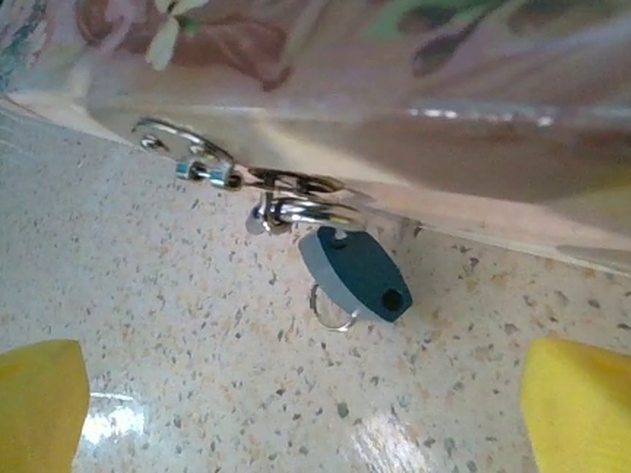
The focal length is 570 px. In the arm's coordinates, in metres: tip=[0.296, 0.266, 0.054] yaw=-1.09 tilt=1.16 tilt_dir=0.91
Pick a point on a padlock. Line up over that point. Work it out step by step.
Padlock: at (354, 272)
Going straight down, the gripper lands at: (453, 394)
Error right in the picture: about -0.009 m
Error up in the picture: about 0.024 m
Picture right, in the arm's axes = (cos(yaw), sin(yaw)) = (cos(-1.09), sin(-1.09)) = (0.462, -0.887)
Picture up, in the arm's axes = (-sin(yaw), cos(yaw)) = (0.887, 0.462)
Move = error right * picture right + error up * picture up = -0.009 * (0.462, -0.887) + 0.024 * (0.887, 0.462) = (0.017, 0.019) m
Goal = tip + move = (0.296, 0.266) + (0.017, 0.019) = (0.313, 0.285) m
Distance to move = sqrt(0.017^2 + 0.019^2) = 0.025 m
Already lined up (within 0.02 m)? 0.025 >= 0.02, so no
